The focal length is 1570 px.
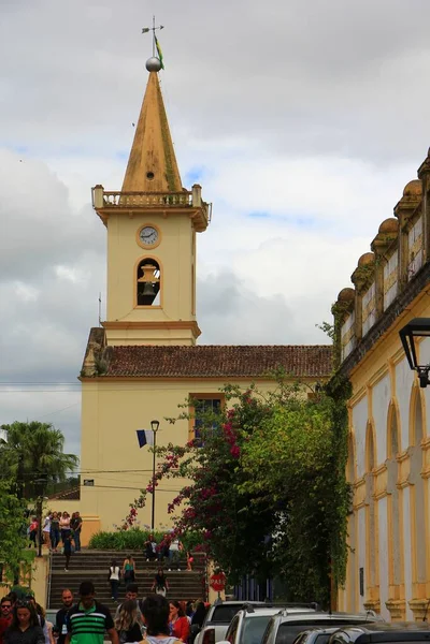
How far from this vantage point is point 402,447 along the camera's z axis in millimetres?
24766

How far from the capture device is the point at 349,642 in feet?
38.0

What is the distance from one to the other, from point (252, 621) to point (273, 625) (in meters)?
2.83

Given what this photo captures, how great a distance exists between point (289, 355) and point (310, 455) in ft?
115

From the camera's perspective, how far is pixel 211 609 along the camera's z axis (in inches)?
1051

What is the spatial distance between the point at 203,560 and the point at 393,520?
28.8 m

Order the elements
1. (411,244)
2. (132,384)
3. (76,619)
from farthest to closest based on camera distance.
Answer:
(132,384) → (411,244) → (76,619)

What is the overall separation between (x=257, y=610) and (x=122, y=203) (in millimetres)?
53344

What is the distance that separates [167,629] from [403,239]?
13467 millimetres

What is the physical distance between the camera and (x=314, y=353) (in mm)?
66875

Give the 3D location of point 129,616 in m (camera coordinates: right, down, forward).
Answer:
(-0.97, 3.34, 17.81)

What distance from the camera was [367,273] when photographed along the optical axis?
95.6 ft

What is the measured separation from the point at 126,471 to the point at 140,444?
2.32 meters

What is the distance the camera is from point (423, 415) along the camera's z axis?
76.1 ft

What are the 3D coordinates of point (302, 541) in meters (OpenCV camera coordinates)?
(1.81, 4.55, 32.59)

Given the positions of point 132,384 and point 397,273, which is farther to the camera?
point 132,384

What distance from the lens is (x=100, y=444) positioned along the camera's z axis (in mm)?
65250

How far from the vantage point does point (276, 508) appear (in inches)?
1416

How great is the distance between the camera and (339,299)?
105 feet

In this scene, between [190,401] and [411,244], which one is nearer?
[411,244]

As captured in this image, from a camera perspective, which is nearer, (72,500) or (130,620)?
(130,620)

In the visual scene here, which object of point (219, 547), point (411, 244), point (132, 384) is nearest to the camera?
point (411, 244)

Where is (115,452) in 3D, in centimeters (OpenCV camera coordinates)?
(-410, 539, 6494)
